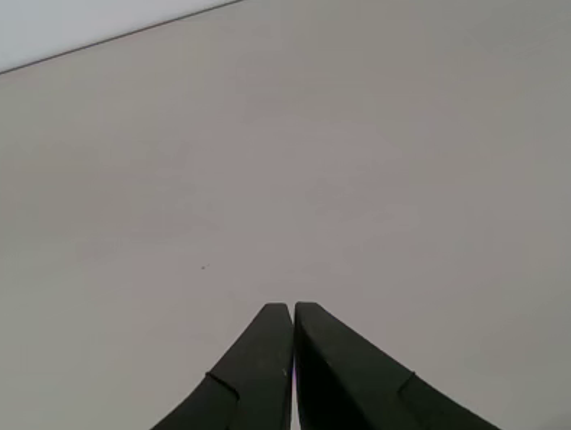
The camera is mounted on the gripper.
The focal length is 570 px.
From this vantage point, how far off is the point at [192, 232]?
33.2 cm
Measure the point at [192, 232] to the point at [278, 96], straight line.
10.3 cm
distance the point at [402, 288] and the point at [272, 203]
8.9 cm
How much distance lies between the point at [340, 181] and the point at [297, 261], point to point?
5.5 cm
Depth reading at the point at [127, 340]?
31.2 cm
